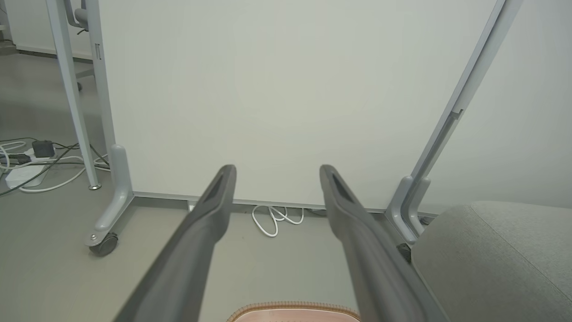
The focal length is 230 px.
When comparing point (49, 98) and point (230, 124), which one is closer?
point (230, 124)

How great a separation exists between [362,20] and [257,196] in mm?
605

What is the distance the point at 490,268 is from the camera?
425mm

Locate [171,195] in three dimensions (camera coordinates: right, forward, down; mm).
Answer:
(-381, 746, 115)

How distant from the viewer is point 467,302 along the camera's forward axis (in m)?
0.452

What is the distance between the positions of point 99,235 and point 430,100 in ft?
3.333

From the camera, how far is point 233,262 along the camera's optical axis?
0.659 metres

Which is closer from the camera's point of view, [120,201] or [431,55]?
[431,55]

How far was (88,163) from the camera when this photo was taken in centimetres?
76.7

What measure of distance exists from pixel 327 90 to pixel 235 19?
0.293 m

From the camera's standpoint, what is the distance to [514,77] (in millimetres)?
650

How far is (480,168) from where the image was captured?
82.5 centimetres

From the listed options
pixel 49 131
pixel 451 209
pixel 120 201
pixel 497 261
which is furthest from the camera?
pixel 49 131

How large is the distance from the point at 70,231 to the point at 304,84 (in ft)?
2.642

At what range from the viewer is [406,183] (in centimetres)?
81.9

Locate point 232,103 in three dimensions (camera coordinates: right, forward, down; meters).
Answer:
(-0.145, 0.613, -0.158)

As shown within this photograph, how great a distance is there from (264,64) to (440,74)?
506 mm

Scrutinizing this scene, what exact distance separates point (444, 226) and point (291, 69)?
55.8 centimetres

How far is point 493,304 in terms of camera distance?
402mm

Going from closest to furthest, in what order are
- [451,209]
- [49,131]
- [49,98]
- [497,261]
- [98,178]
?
[497,261], [451,209], [98,178], [49,131], [49,98]

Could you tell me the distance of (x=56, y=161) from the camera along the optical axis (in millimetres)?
858

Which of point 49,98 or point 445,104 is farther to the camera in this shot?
point 49,98

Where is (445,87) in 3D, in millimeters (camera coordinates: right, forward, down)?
(477, 651, -220)
